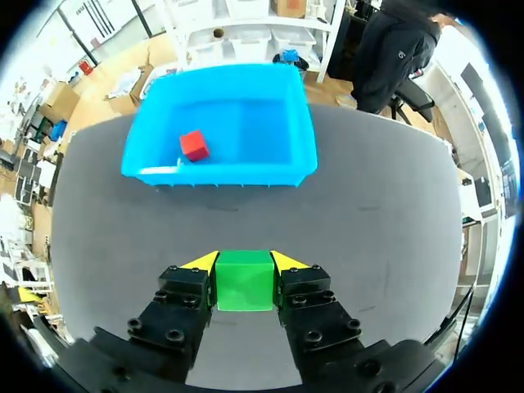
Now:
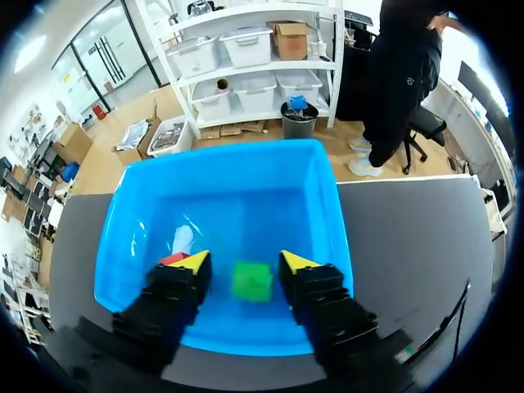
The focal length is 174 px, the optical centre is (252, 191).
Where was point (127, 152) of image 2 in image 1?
[119, 99]
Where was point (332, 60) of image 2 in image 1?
[329, 23]
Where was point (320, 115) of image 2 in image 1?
[311, 69]
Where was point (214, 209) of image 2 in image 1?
[218, 111]
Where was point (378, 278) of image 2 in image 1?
[338, 168]
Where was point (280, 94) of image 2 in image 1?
[274, 46]
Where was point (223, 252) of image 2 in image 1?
[223, 137]
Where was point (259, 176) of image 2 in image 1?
[252, 89]
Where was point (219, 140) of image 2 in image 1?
hidden
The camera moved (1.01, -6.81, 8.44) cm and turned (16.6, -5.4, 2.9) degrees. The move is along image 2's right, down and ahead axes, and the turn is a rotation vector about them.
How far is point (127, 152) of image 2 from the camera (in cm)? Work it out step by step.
Match in image 1: (119, 99)
Lens distortion: too large to triangulate
Estimated depth: about 111.6 cm
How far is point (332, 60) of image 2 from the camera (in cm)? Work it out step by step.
Match in image 1: (329, 23)
Lens distortion: too large to triangulate
Estimated depth: about 79.6 cm
